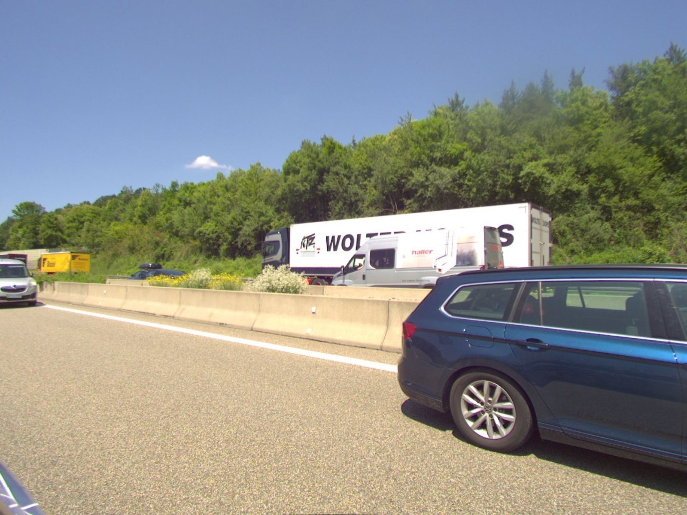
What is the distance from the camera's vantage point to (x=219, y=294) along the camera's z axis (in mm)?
10594

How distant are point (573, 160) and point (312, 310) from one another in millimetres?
30295

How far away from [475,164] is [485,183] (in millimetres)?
1746

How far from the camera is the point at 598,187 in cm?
3124

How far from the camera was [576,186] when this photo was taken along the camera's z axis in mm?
30686

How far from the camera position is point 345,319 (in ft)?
26.0

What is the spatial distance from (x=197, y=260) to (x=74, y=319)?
52040 mm

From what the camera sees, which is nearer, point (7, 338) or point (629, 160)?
point (7, 338)

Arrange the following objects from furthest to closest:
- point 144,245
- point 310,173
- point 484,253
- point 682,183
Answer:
1. point 144,245
2. point 310,173
3. point 682,183
4. point 484,253

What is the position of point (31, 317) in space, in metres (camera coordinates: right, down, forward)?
(-9.46, 1.77, 12.80)

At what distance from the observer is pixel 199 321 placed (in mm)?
10772

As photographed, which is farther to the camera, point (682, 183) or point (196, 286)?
point (682, 183)

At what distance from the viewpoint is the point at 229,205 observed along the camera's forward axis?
5758 cm

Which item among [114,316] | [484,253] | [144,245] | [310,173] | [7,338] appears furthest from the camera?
[144,245]

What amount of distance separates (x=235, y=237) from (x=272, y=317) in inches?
1903

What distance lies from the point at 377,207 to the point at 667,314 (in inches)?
1588

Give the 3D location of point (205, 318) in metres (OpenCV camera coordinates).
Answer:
(-3.49, 1.49, 10.69)

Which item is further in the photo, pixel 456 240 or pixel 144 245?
pixel 144 245

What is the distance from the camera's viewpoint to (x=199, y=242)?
206ft

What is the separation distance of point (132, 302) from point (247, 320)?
6.19m

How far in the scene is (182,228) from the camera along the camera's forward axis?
66523 millimetres

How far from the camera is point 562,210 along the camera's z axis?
51.6 ft

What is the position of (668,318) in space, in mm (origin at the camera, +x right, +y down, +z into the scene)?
(2888, 530, 3882)
